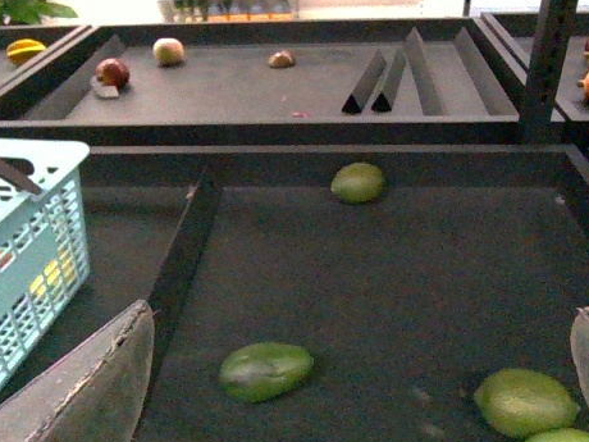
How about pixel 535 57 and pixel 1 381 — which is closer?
pixel 1 381

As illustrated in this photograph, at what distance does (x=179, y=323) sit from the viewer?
649 mm

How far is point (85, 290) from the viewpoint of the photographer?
0.697m

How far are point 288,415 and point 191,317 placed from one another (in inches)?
7.62

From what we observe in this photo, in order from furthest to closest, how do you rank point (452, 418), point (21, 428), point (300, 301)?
1. point (300, 301)
2. point (452, 418)
3. point (21, 428)

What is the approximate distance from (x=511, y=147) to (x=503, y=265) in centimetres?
23.9

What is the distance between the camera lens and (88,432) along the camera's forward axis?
78mm

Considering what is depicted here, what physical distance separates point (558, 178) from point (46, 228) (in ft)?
2.535

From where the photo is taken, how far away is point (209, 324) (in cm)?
64.7

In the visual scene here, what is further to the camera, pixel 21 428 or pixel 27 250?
pixel 27 250

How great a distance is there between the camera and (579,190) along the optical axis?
77.0cm

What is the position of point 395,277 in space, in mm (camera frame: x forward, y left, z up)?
(704, -140, -78)

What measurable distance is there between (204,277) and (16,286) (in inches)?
9.48

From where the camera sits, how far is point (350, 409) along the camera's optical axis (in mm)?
533

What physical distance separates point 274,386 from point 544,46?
25.60 inches

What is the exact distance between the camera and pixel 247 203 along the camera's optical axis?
0.864 m

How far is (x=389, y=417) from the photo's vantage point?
0.522 meters

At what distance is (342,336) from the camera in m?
0.620

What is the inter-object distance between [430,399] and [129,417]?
0.499 meters

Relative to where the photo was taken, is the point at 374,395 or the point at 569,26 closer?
the point at 374,395

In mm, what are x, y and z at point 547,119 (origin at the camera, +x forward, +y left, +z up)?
(834, -427, 171)

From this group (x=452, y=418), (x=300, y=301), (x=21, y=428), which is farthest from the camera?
(x=300, y=301)

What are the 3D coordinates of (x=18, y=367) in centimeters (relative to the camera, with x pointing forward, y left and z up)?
(57.5, 30.2, -16.0)
